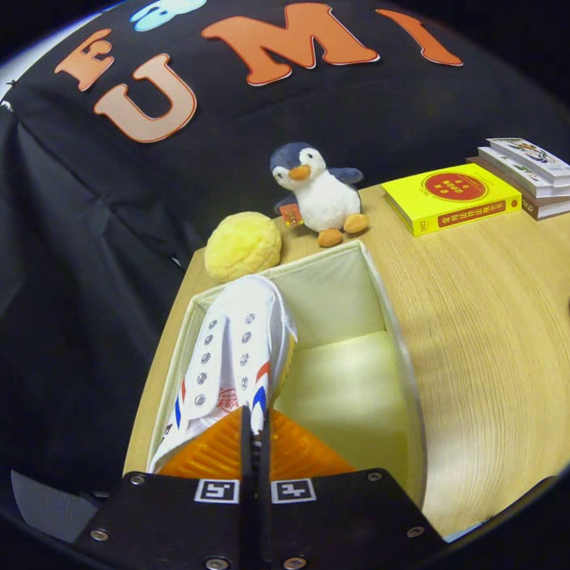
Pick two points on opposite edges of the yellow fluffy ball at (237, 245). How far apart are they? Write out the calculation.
True size ≈ 16.1 cm
Opposite edges: (204, 257), (281, 231)
Apparent size = √((281 − 204)² + (257 − 231)²) = 81 px
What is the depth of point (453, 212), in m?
0.336
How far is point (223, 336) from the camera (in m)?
0.175
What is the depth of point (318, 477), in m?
0.067
